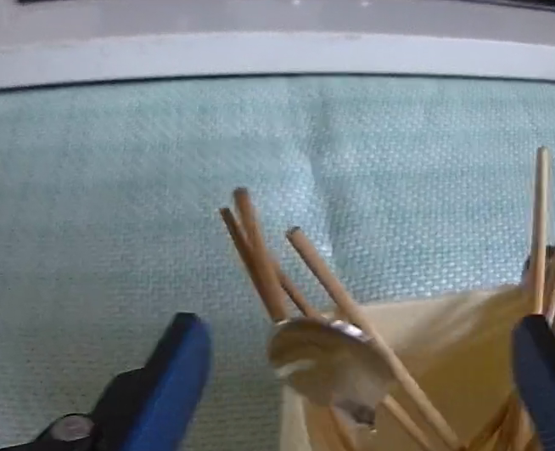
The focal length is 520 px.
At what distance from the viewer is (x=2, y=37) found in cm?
47.4

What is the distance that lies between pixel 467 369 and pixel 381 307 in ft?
0.23

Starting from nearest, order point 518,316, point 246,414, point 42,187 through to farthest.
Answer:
point 518,316
point 246,414
point 42,187

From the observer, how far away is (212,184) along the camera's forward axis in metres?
0.43

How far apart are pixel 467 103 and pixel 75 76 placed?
0.41 m

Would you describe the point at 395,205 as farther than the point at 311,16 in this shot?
No

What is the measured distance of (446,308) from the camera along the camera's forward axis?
0.23 metres

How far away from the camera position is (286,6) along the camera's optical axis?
20.85 inches

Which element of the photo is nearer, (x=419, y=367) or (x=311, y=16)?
(x=419, y=367)

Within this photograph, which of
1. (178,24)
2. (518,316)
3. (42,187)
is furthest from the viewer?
(178,24)

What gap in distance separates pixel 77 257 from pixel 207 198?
11.5cm

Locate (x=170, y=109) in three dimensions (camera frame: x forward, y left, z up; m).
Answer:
(0.489, 0.105, 0.109)

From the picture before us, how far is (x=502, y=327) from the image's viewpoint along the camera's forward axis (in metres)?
0.23

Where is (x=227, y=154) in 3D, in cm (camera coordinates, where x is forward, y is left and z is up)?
(45.6, 4.5, 6.2)

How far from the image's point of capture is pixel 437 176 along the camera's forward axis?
457 mm

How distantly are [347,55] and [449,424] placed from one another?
1.275 feet

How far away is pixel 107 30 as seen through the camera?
0.48 m

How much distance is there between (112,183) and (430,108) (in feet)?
1.04

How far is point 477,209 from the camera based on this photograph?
43.3cm

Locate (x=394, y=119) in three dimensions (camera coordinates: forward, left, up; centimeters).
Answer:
(49.4, -11.2, 10.3)

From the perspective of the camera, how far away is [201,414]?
31.1cm

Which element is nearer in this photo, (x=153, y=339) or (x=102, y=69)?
(x=153, y=339)

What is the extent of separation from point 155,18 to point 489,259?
15.60 inches
